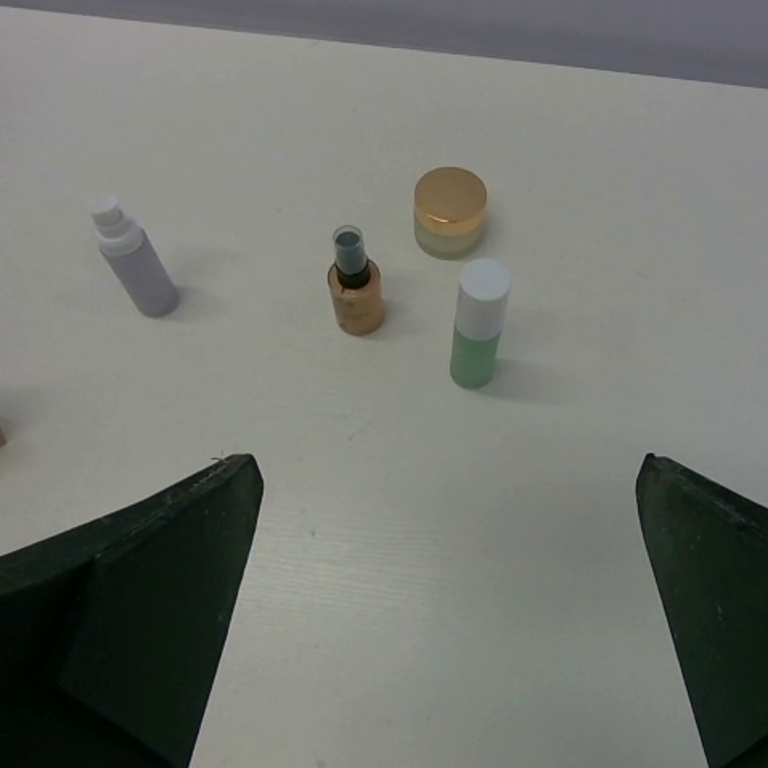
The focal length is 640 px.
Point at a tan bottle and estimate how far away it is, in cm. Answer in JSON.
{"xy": [355, 296], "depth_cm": 42.7}
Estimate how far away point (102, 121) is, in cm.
55.4
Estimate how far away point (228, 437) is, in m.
0.43
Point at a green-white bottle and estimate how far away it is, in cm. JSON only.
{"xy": [481, 326], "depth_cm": 37.9}
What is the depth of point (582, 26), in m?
0.61
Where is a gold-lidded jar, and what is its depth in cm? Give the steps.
Position in the image: (450, 211)
Opposite edges: (450, 167), (450, 257)
Size in pixels = 257 - 167 = 90 px
Real size: about 6.8 cm
Distance from the camera = focal length * real size / size in pixels = 640 * 6.8 / 90 = 48.4 cm
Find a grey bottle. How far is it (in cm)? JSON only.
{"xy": [137, 264], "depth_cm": 41.6}
